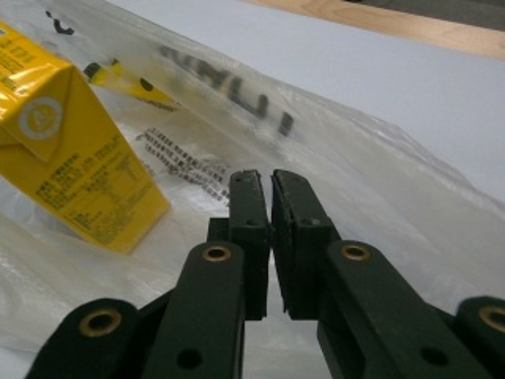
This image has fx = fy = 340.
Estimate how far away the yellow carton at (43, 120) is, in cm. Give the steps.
True size ≈ 4.1 cm
Endpoints: (3, 176), (79, 73)
Apparent size = √((79 − 3)² + (176 − 73)²) = 128 px
Distance from the camera = focal length × true size / apparent size = 340 × 4.1 / 128 = 10.9 cm
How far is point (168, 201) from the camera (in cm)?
20.2
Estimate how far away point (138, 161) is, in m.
0.156
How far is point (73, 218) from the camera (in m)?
0.142
